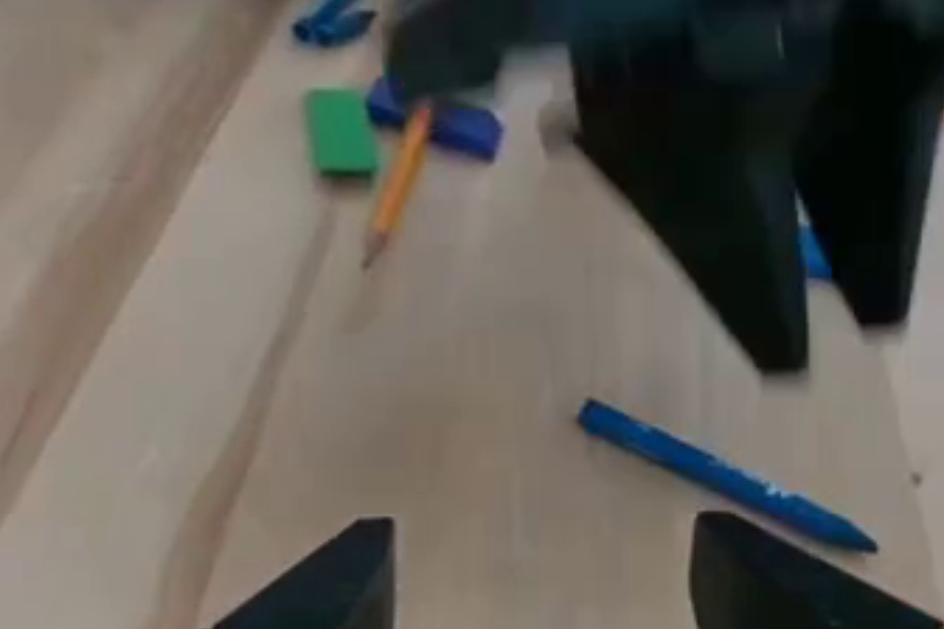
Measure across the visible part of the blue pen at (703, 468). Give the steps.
Actual size: about 8.8 cm
Endpoints: (584, 412), (876, 550)
Size in pixels = sqrt((876 - 584)^2 + (550 - 412)^2) = 323 px
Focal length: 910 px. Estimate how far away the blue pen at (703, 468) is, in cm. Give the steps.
Distance from the camera = focal length * actual size / size in pixels = 910 * 8.8 / 323 = 24.8 cm
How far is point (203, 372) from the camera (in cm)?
23.9
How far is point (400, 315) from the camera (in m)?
0.267
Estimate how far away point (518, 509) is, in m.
0.233
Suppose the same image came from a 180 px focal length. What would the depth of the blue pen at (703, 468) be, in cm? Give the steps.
Distance from the camera = focal length * actual size / size in pixels = 180 * 8.8 / 323 = 4.9 cm
